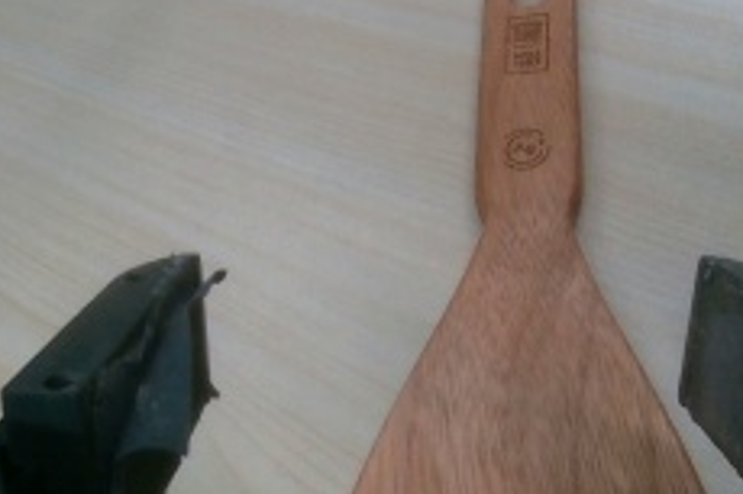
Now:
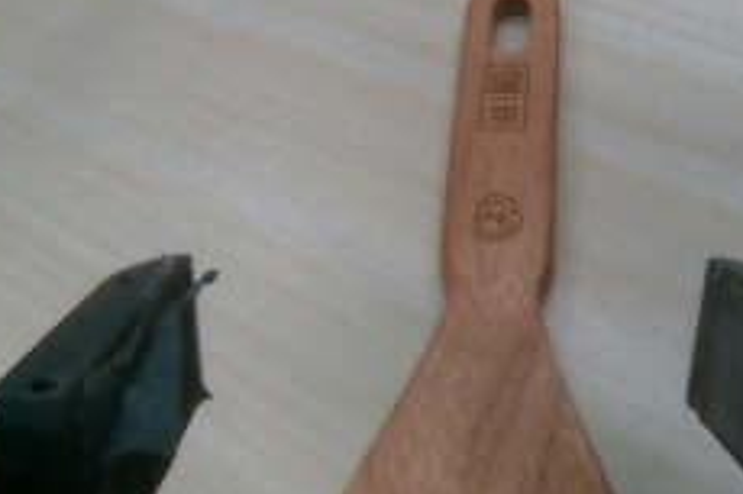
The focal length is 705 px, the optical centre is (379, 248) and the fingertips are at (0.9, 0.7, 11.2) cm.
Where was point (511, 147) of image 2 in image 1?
[535, 87]
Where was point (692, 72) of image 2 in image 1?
[704, 14]
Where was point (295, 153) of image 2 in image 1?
[331, 112]
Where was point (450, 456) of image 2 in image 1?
[494, 362]
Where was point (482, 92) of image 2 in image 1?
[506, 41]
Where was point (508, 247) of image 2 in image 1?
[538, 173]
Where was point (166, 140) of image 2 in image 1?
[209, 110]
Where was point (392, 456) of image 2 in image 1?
[439, 367]
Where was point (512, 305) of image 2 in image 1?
[544, 223]
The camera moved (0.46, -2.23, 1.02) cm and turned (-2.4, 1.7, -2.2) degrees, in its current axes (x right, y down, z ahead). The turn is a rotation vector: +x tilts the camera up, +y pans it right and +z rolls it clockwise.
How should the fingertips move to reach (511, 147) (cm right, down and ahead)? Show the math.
In image 1: (535, 87)
Lens distortion: small
With the camera's turn undone = (535, 87) rotated by (2.4, -1.7, 2.2) degrees = (521, 62)
Shift in y = 62 - 147 = -85 px
Pixels from centre = 62 - 248 = -186 px
Depth = (focal length * move down - pixels from centre * move ahead) / shift = (705 * (-2.23) - (-186) * 1.02) / (-85) = (-1572.15 - (-189.72)) / (-85) = -1382.43 / (-85) = 16.3 cm
Right of the camera = (x - centre x) * depth / focal length = (511 - 379) * 16.3 / 705 = 3.1 cm
Down from the camera = (y - centre y) * depth / focal length = (147 - 248) * 16.3 / 705 = -2.3 cm
From the fingertips = (right, down, depth) - fingertips = (3.1, -2.3, 16.3) - (0.9, 0.7, 11.2) = (2.2, -3.0, 5.1) cm
If I closed now, would that point be between the fingertips? no
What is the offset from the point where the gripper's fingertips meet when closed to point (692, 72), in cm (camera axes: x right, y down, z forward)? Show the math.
In image 1: (704, 14)
Lens distortion: small
With the camera's turn undone = (704, 14) rotated by (2.4, -1.7, 2.2) degrees = (693, -4)
Shift in y = -4 - 72 = -76 px
Pixels from centre = -4 - 248 = -252 px
Depth = (focal length * move down - pixels from centre * move ahead) / shift = (705 * (-2.23) - (-252) * 1.02) / (-76) = (-1572.15 - (-257.04)) / (-76) = -1315.11 / (-76) = 17.3 cm
Right of the camera = (x - centre x) * depth / focal length = (692 - 379) * 17.3 / 705 = 7.7 cm
Down from the camera = (y - centre y) * depth / focal length = (72 - 248) * 17.3 / 705 = -4.3 cm
From the fingertips = (right, down, depth) - fingertips = (7.7, -4.3, 17.3) - (0.9, 0.7, 11.2) = (6.8, -5.0, 6.1) cm
If I closed now, would that point be between the fingertips? no
